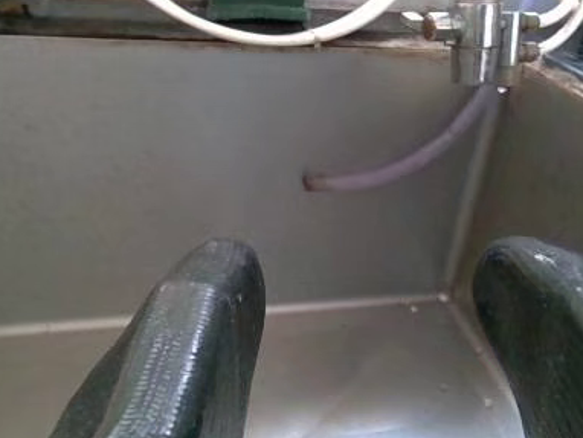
Quick sanity check: the point at (512, 264) more than 200 millimetres out from the camera? (yes/no) Answer: no
Which is nearest the camera out of the point at (249, 209) and the point at (202, 318)? Answer: the point at (202, 318)
is the camera less than 170 millimetres away from the point at (464, 420)
(yes/no) Answer: no
I need to know if the point at (429, 72) is closer than 300 millimetres to the camera. (yes/no) Answer: no
